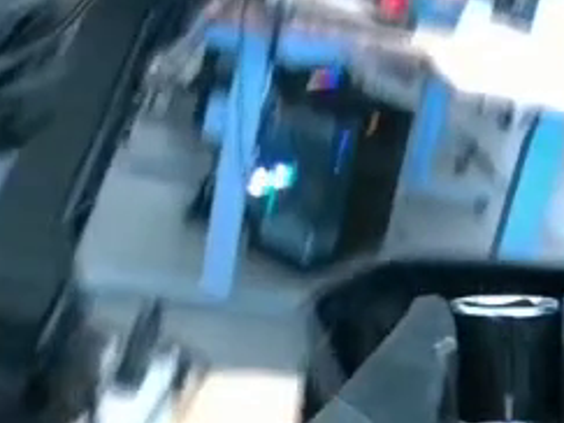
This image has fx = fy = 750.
Question: Tell me the distance between the camera and pixel <91, 42>. Round it.
Answer: 44 centimetres from the camera.

Question: Tell which is farther away: pixel <54, 226> or pixel <553, 122>.
Answer: My answer is pixel <553, 122>.

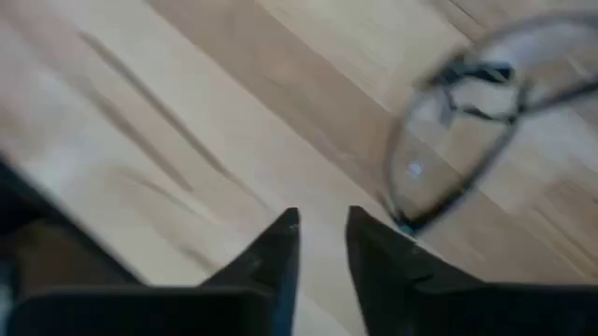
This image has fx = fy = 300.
Question: Tell me the distance between the camera and pixel <467, 164>. Round it.
Answer: 17 centimetres from the camera.

Question: Tell which is farther away: pixel <554, 76> or pixel <562, 280>.
Answer: My answer is pixel <562, 280>.

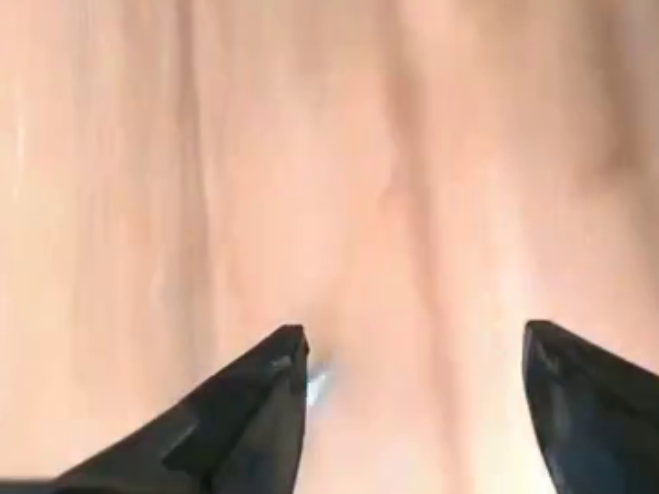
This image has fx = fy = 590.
Question: Tell me the distance between the camera and pixel <614, 345>. Round it.
Answer: 28 centimetres from the camera.

Question: Tell which is farther away: pixel <15, 483> or pixel <575, 257>.
Answer: My answer is pixel <575, 257>.

